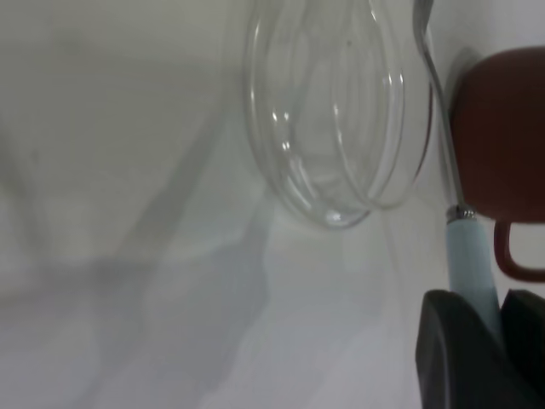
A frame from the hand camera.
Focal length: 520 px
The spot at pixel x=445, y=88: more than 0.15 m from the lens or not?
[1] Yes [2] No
[1]
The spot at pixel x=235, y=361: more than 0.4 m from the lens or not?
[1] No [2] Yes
[1]
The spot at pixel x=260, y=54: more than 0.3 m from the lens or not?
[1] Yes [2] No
[2]
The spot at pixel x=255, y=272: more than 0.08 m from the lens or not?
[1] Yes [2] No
[1]
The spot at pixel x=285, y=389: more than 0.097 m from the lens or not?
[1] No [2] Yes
[2]
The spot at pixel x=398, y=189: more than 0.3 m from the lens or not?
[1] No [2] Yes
[1]
